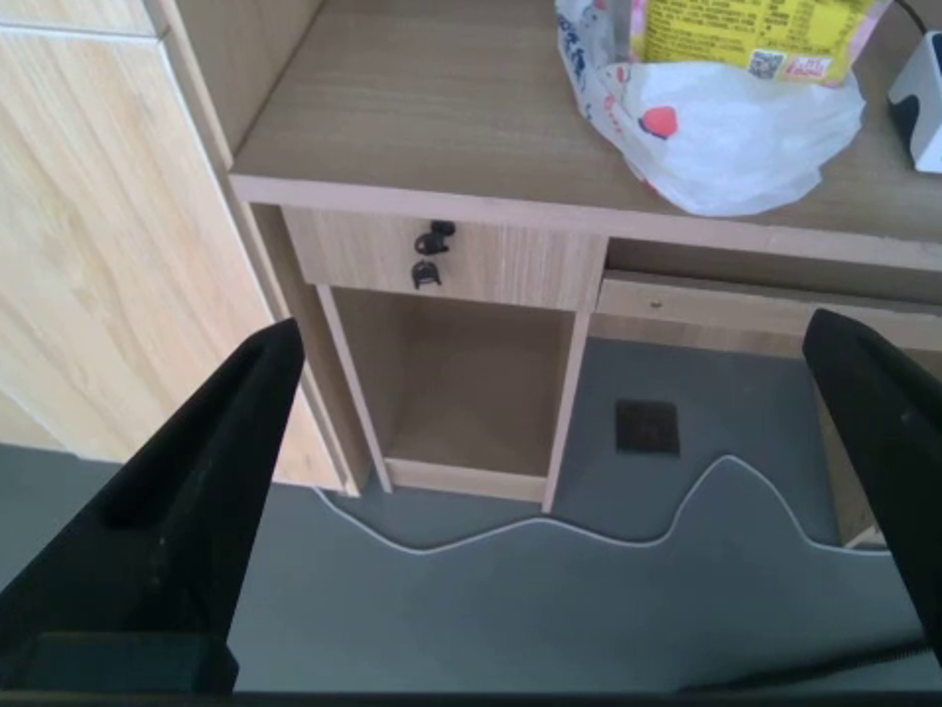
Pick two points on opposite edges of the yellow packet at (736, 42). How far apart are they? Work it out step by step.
Actual size ≈ 16.0 cm
Endpoints: (631, 42), (866, 42)
Apparent size = 866 - 631 = 235 px
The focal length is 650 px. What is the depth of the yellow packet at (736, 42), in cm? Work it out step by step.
Distance = focal length · actual size / apparent size = 650 · 16.0 / 235 = 44.3 cm
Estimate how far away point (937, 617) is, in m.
0.090
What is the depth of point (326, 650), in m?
0.960
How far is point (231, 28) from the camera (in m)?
0.513
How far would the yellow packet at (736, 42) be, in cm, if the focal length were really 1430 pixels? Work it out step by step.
Distance = focal length · actual size / apparent size = 1430 · 16.0 / 235 = 97.4 cm
